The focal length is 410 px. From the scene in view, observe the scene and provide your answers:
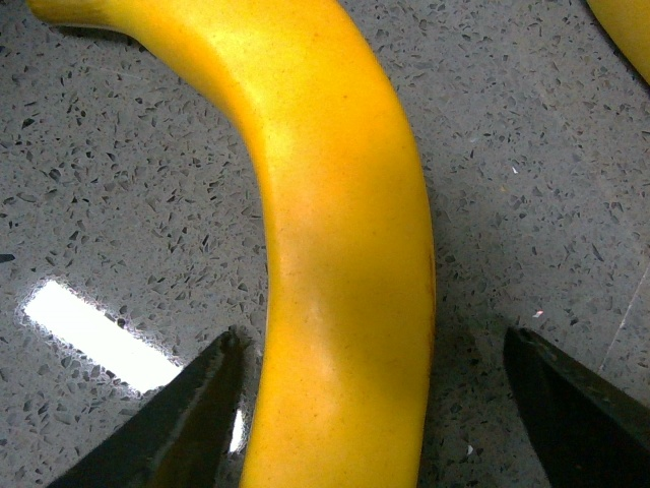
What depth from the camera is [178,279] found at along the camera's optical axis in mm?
106

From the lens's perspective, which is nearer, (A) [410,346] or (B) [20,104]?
(A) [410,346]

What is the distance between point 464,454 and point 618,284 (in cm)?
6.9

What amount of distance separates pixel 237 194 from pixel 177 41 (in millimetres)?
40

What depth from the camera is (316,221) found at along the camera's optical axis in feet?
0.25

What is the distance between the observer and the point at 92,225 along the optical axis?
107 mm

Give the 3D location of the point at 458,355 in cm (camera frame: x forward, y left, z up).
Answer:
(11.2, -3.7, -3.0)

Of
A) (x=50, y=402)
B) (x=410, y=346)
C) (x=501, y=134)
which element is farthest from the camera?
(x=501, y=134)

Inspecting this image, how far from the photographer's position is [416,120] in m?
0.12

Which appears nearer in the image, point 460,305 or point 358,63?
point 358,63

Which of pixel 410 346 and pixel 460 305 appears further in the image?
pixel 460 305

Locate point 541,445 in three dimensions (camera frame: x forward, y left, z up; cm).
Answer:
(9.0, -4.9, -4.4)

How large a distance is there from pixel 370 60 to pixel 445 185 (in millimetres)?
49

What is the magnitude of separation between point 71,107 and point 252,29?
2.56 inches

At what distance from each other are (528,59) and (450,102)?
0.03 meters

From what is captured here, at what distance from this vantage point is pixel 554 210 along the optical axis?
12.4 centimetres

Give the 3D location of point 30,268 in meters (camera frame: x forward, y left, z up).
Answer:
(0.103, 0.076, -0.005)

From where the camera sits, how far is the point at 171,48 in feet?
0.31

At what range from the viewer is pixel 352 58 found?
0.276ft

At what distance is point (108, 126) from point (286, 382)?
89mm

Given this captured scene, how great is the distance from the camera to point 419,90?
12.7cm

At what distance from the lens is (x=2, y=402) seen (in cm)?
9.7

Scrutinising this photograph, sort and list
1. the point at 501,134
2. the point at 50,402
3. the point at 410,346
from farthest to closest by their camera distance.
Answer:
1. the point at 501,134
2. the point at 50,402
3. the point at 410,346
